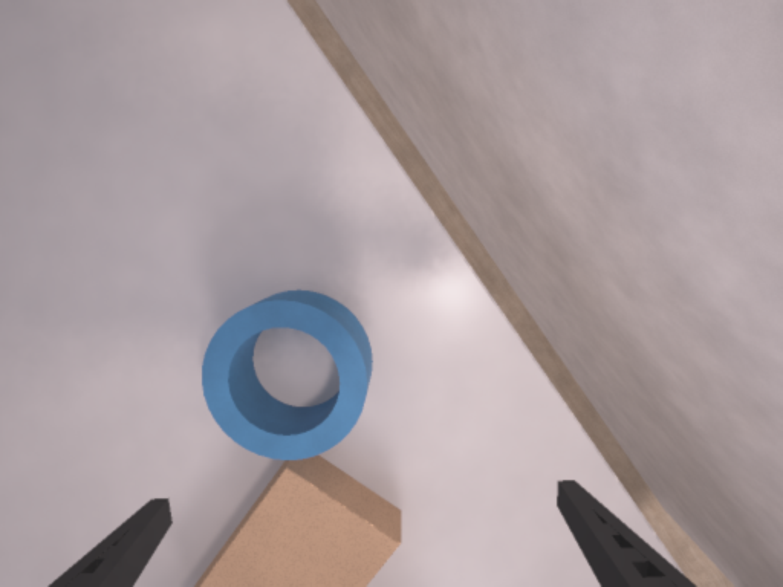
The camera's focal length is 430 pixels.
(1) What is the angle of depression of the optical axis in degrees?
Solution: 81 degrees
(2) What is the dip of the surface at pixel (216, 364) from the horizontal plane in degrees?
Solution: 0 degrees
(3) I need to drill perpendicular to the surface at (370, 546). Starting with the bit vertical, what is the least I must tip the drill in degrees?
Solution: 0 degrees
